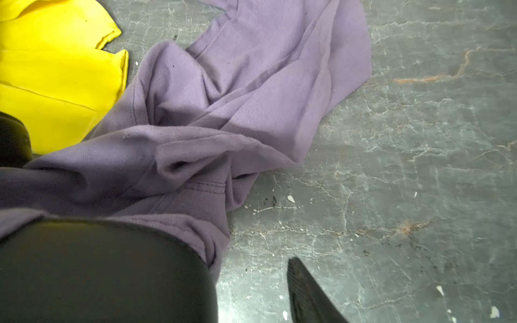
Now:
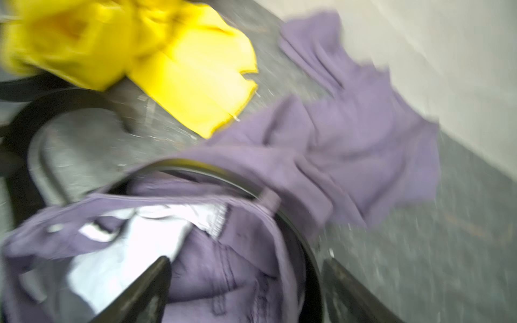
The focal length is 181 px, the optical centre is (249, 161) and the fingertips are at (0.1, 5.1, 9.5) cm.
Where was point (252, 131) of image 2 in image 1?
[124, 119]
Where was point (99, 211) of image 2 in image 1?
out of view
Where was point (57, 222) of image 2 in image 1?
out of view
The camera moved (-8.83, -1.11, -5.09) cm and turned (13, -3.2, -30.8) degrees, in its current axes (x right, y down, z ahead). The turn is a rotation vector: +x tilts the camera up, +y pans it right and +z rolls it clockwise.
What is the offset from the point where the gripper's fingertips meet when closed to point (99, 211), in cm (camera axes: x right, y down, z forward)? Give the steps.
Match in image 1: out of view, so can't triangulate
Depth by eye ~ 16.6 cm
Right of the camera ~ -13.7 cm
Down from the camera ~ 4.3 cm
Offset = (right, down, depth) - fingertips = (-13.7, 4.3, 16.6) - (0.1, 5.1, 9.5) = (-13.8, -0.8, 7.1) cm
Would the fingertips close on that exact spot? no
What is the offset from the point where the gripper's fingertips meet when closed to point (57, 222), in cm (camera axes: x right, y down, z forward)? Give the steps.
Match in image 1: out of view, so can't triangulate
Depth by eye ~ 16.0 cm
Right of the camera ~ -17.0 cm
Down from the camera ~ 5.0 cm
Offset = (right, down, depth) - fingertips = (-17.0, 5.0, 16.0) - (0.1, 5.1, 9.5) = (-17.1, -0.1, 6.5) cm
Would the fingertips close on that exact spot? no
